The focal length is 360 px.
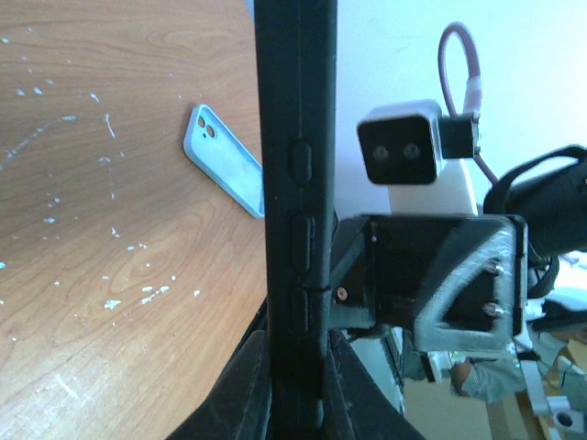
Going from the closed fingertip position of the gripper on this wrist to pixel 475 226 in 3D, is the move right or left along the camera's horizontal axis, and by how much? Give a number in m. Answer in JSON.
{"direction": "right", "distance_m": 0.087}

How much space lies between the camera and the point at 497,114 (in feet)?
2.01

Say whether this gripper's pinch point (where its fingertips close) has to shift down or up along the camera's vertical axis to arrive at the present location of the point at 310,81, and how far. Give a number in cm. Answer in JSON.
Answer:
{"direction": "up", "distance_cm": 5.5}

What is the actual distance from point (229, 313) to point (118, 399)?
14.8cm

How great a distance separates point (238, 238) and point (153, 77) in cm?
19.4

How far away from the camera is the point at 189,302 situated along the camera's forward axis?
330mm

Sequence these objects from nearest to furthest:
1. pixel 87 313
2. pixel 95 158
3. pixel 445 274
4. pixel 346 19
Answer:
pixel 445 274 → pixel 87 313 → pixel 95 158 → pixel 346 19

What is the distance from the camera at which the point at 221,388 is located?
0.06 m

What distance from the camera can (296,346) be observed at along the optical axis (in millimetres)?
70

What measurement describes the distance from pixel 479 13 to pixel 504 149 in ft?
0.75

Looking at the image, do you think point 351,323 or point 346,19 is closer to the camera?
point 351,323

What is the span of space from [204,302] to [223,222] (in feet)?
0.32

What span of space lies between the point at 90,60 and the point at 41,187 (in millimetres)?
125

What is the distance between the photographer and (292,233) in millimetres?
61

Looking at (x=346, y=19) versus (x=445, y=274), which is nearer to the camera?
(x=445, y=274)

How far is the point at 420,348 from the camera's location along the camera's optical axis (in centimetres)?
13.9

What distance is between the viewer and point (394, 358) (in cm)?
97.6

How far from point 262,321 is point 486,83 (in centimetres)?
53.2

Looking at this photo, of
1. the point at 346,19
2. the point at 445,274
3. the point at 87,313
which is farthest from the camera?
the point at 346,19

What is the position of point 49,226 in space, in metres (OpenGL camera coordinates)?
(-0.156, -0.004, -0.230)

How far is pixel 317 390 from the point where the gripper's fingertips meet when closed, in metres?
0.02

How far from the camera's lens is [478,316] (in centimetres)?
17.4

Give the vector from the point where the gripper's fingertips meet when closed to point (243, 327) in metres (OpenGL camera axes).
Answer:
(-0.053, -0.083, -0.300)

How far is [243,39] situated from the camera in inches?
22.55

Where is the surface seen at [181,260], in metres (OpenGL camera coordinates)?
(-0.101, -0.037, -0.332)

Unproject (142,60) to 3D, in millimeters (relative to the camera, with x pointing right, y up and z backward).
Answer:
(-144, 156, -347)

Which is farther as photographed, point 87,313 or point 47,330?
point 87,313
